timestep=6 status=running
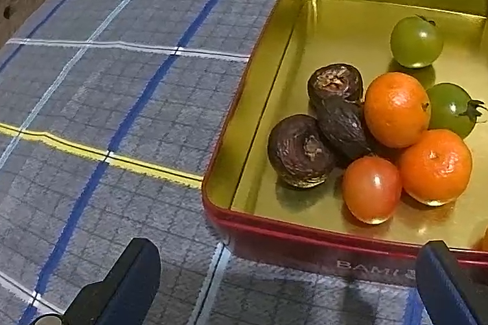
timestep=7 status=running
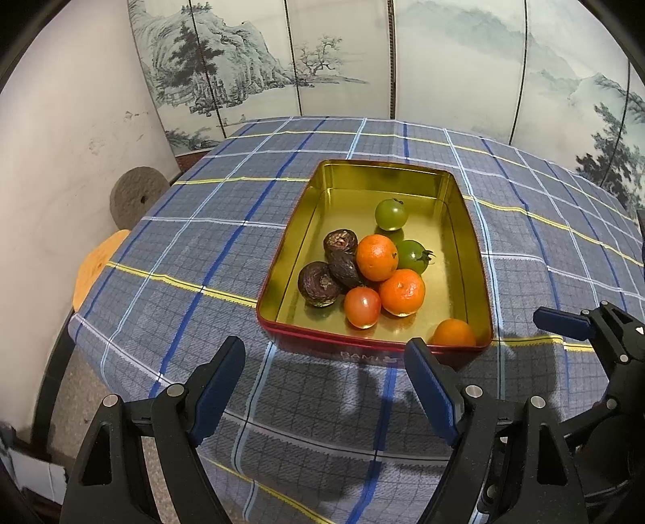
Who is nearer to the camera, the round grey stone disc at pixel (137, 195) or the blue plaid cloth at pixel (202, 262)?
blue plaid cloth
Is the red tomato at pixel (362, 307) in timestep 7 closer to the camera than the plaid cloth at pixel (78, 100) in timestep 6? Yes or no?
yes
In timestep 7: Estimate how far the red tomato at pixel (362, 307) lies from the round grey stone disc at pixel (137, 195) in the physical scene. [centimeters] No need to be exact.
160
